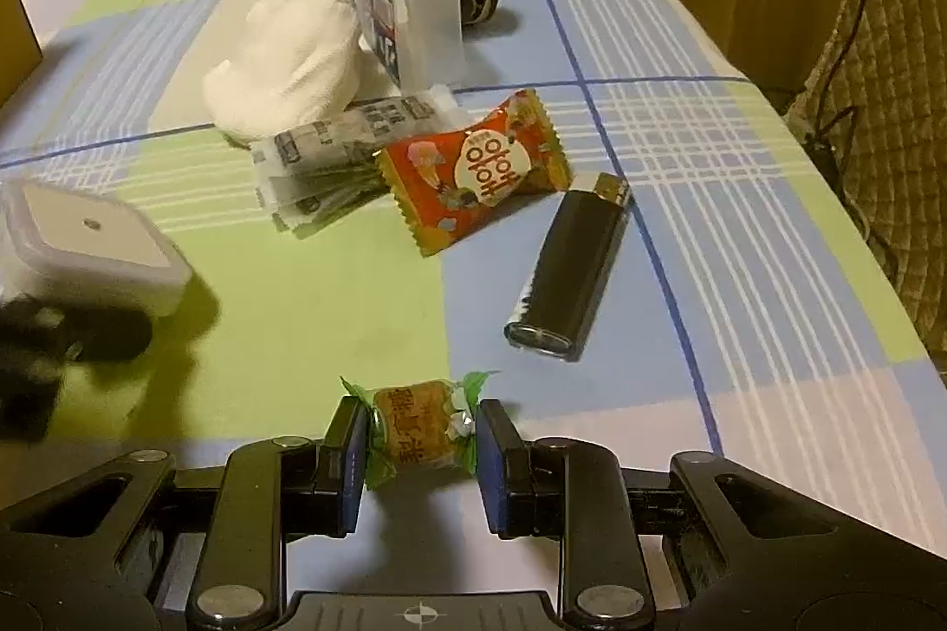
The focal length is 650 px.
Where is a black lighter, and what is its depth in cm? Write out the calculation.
Position in the image: (574, 276)
Opposite edges: (539, 251), (608, 277)
Apparent size = sqrt((608 - 539)^2 + (277 - 251)^2) = 74 px
Physical size ≈ 2.5 cm
Depth = focal length * physical size / apparent size = 650 * 2.5 / 74 = 22.0 cm
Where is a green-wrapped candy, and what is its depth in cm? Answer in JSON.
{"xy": [418, 427], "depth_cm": 14.0}
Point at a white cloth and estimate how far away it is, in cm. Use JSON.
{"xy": [288, 68], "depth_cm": 27.8}
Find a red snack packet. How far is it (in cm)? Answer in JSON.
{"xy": [474, 172], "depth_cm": 22.9}
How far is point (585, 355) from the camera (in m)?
0.194
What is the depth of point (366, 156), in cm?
24.4
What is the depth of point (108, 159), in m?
0.297
